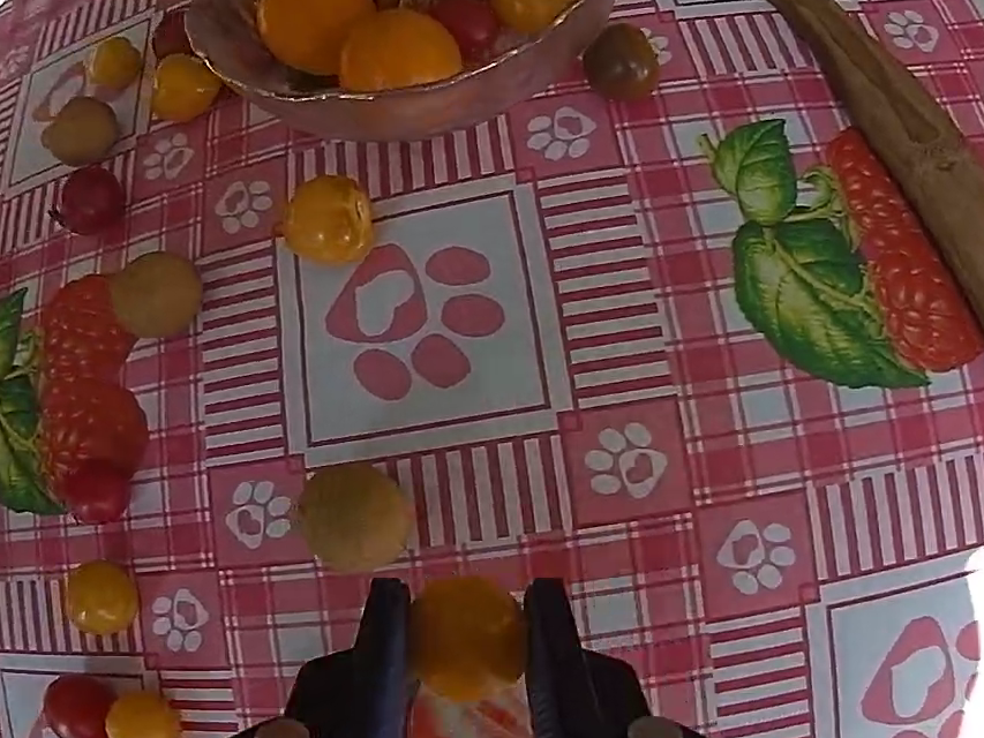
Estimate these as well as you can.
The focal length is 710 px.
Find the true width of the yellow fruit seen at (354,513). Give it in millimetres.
27 millimetres
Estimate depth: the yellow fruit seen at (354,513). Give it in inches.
6.4 inches
